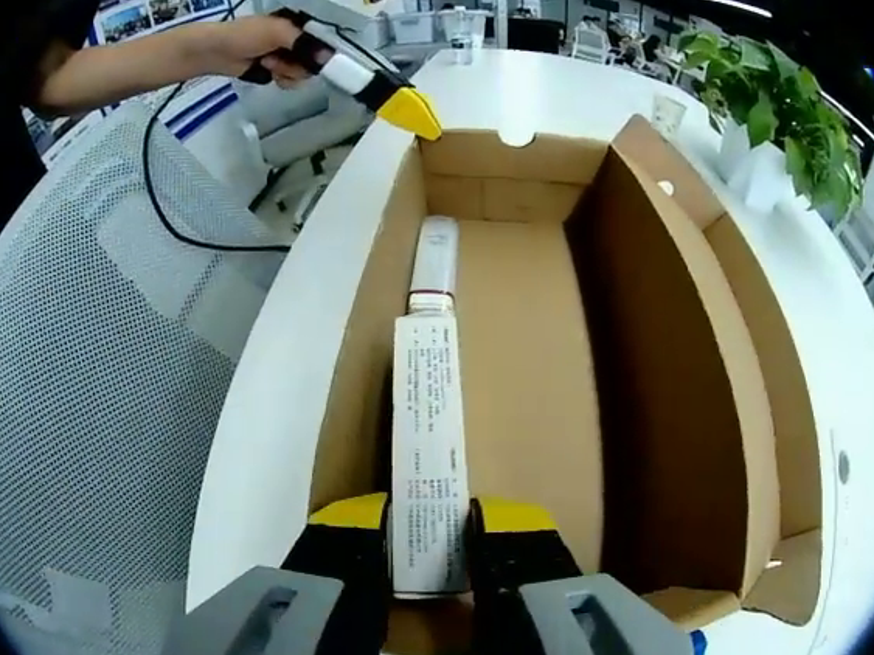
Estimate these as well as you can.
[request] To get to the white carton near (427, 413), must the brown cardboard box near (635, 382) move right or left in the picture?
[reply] left
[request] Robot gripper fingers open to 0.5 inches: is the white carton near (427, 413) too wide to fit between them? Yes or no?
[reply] yes
